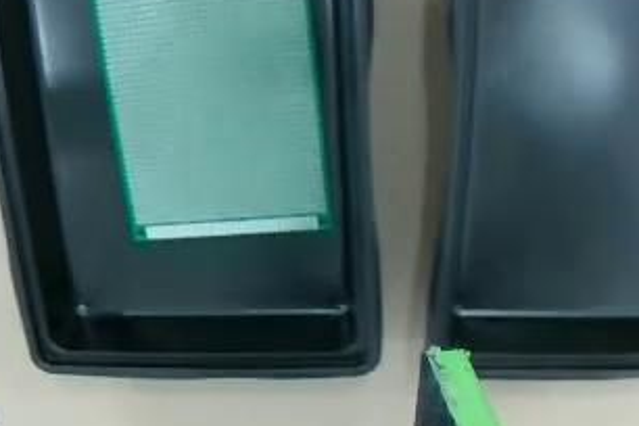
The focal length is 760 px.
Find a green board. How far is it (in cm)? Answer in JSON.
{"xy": [205, 30], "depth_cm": 26.9}
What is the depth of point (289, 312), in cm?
30.2
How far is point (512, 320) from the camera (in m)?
0.287
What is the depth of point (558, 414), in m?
0.305
